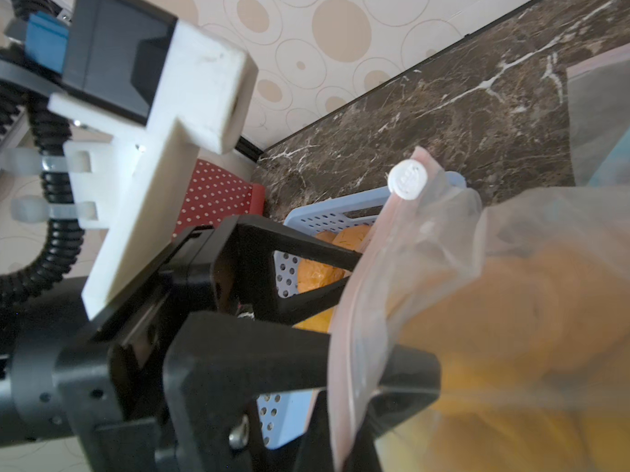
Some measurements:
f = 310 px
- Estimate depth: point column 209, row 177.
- 24.1 in
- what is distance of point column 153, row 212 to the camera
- 4.2 in
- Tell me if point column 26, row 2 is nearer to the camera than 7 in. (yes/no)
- yes
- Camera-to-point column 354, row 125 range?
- 21.6 in
